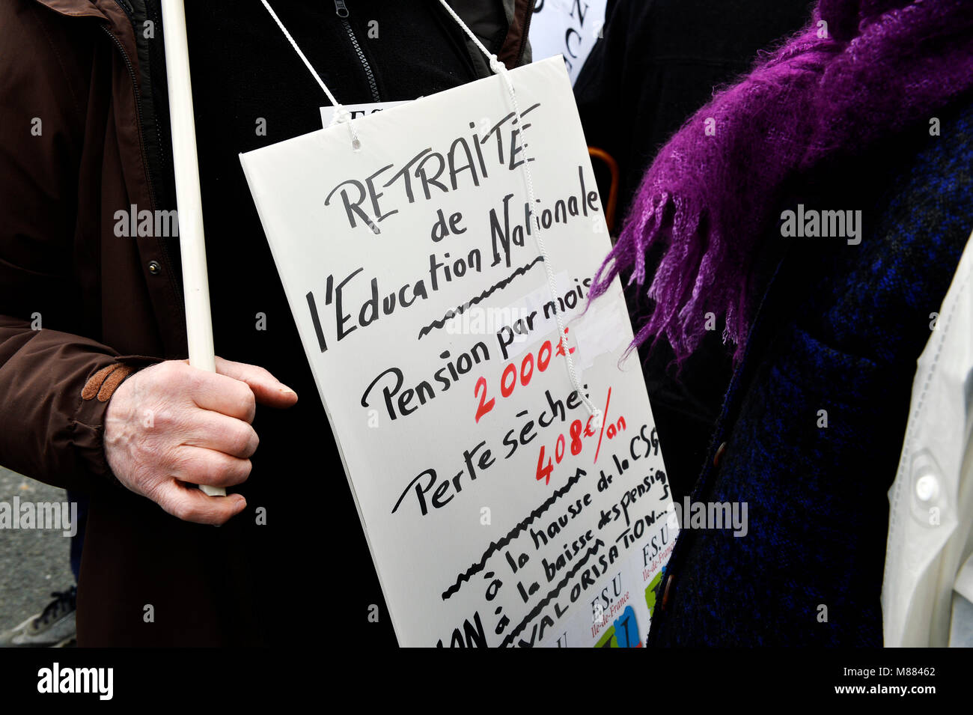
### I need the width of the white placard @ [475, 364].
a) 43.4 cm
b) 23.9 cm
b) 23.9 cm

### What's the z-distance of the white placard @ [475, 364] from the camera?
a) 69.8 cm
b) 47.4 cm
a) 69.8 cm

